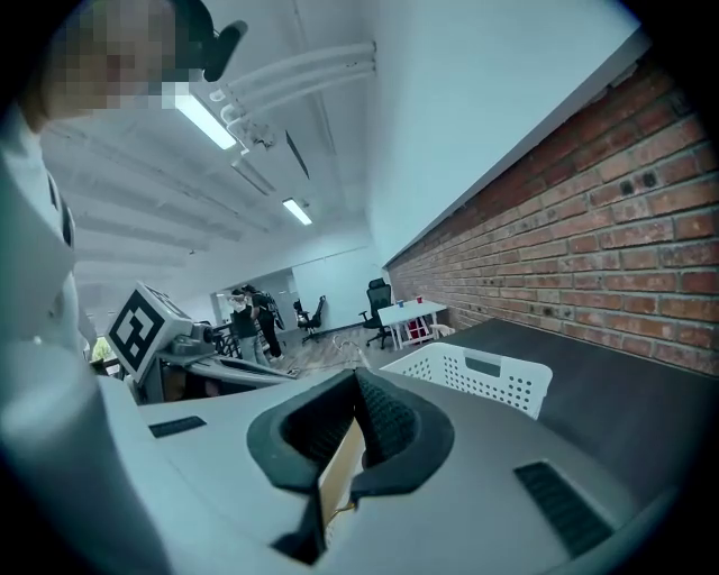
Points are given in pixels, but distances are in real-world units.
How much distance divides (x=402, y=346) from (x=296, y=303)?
12.202ft

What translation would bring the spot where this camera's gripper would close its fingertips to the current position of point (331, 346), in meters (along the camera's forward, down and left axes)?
(3.358, 1.284, 0.493)

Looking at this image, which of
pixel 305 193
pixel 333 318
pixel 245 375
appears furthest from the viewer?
pixel 333 318

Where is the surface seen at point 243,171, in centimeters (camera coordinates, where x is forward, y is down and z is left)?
(161.0, -136.9, 136.2)

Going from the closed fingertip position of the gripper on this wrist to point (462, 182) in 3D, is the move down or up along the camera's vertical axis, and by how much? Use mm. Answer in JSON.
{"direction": "up", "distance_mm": 519}

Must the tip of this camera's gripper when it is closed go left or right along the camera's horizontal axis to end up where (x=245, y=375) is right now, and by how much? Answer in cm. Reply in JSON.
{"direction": "left", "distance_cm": 9.1}

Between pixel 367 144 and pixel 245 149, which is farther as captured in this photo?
pixel 367 144

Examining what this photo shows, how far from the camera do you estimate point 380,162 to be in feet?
5.66

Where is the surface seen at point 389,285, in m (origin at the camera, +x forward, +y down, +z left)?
(3.073, 0.037, -0.621)

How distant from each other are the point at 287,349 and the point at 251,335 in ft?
5.49

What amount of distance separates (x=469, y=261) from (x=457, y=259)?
13.2cm

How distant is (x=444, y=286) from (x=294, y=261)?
12.888 feet

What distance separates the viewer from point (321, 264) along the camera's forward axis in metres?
4.46

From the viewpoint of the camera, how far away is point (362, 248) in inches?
173.70

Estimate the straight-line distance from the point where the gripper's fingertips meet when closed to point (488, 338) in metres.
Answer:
0.83

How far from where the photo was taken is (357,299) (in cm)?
445.0

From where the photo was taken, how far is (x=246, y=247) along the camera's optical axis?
437.3cm

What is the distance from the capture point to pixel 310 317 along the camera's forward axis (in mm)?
4474

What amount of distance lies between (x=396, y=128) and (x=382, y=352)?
2773mm

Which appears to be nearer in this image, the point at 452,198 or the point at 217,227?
the point at 452,198

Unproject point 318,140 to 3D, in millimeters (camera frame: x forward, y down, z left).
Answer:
(1872, -1942, 501)

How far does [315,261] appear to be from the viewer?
14.600ft

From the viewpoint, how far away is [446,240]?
117.8 centimetres

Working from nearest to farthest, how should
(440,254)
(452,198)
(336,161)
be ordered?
(452,198) < (440,254) < (336,161)

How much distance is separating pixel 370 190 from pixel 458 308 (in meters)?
2.53

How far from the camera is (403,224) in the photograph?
1667mm

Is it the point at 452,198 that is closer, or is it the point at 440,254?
the point at 452,198
